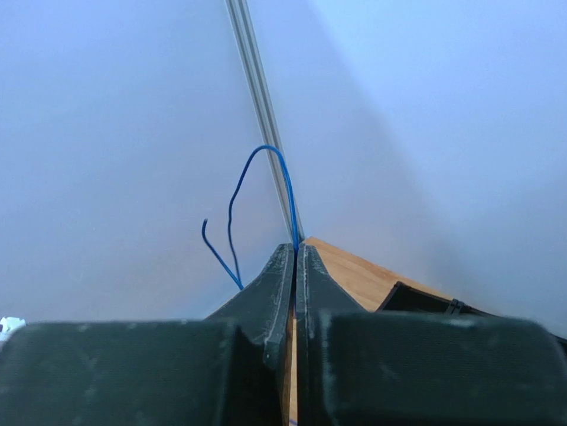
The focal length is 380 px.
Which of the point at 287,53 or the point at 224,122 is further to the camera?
the point at 224,122

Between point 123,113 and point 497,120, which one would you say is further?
point 123,113

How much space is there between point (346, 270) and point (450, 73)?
1.727ft

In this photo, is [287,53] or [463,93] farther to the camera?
[287,53]

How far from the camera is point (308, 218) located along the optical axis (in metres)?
1.047

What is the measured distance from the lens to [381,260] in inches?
35.48

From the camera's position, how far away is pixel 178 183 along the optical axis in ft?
2.756

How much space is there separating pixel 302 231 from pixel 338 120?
41.9cm

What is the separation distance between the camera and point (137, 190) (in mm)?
786

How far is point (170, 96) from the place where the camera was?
77.9 cm

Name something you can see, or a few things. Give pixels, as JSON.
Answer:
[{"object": "single blue cable", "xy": [283, 166]}]

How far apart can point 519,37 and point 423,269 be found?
487 mm

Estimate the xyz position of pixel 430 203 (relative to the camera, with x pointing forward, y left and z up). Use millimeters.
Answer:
(703, -275, 18)

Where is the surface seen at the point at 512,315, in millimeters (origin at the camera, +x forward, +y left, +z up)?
(696, -429, -191)

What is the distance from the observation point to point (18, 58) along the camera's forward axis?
2.000 ft

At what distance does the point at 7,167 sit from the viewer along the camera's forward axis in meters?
0.636

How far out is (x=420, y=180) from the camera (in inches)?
27.31

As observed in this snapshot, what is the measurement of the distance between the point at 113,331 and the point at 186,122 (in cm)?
83.0
